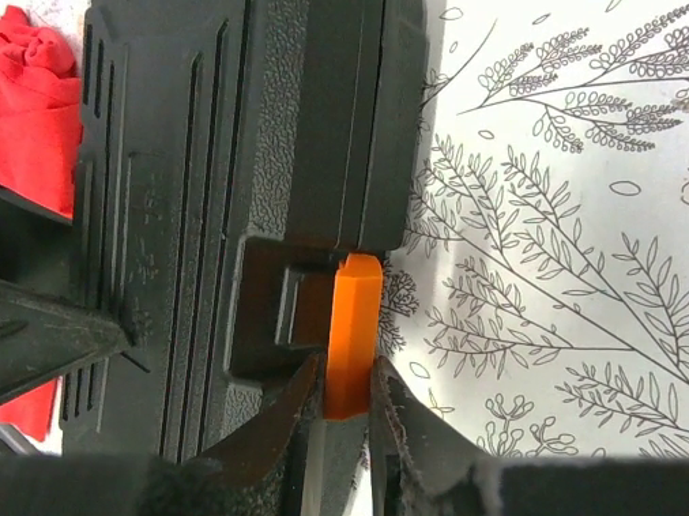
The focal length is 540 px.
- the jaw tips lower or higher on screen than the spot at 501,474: higher
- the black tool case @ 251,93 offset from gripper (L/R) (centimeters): left by 2.7
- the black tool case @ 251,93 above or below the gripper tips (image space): above
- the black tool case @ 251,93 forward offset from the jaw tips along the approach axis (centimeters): 5.5
